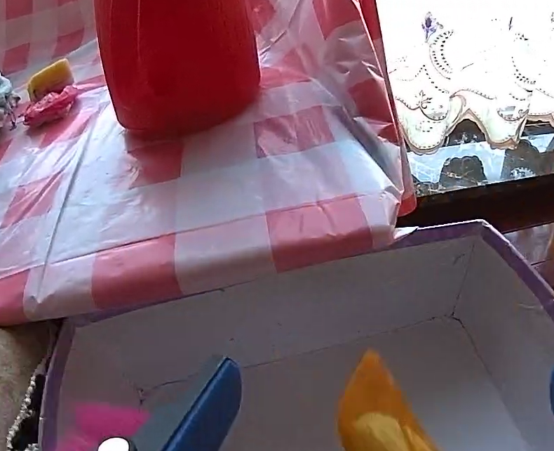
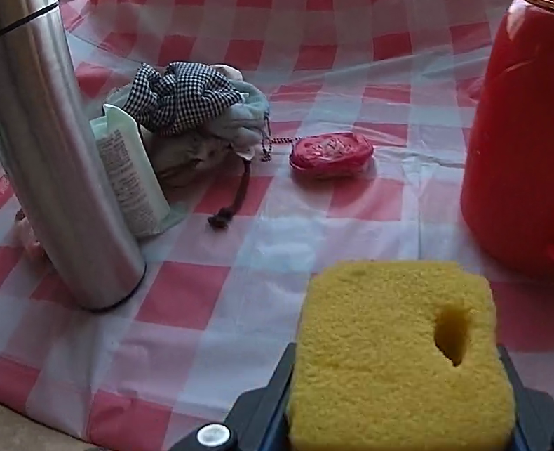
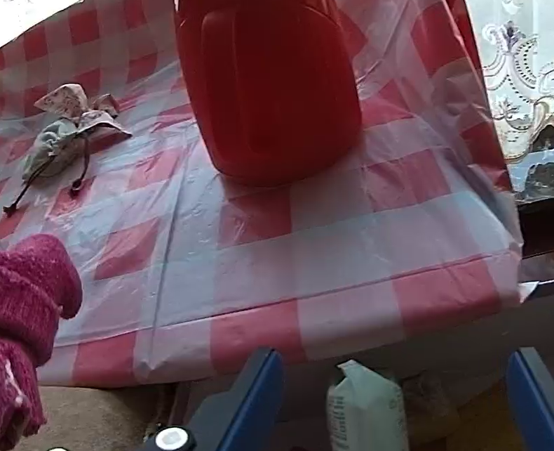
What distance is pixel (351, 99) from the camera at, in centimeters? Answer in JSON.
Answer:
{"value_cm": 32.1}
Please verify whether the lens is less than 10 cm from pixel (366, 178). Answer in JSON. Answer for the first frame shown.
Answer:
{"value": false}
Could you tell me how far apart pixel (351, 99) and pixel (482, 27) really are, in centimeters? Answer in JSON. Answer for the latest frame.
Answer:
{"value_cm": 59.0}
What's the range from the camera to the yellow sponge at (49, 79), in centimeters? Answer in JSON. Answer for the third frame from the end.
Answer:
{"value_cm": 43.1}
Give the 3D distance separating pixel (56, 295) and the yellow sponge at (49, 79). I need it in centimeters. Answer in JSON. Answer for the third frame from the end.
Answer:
{"value_cm": 30.8}
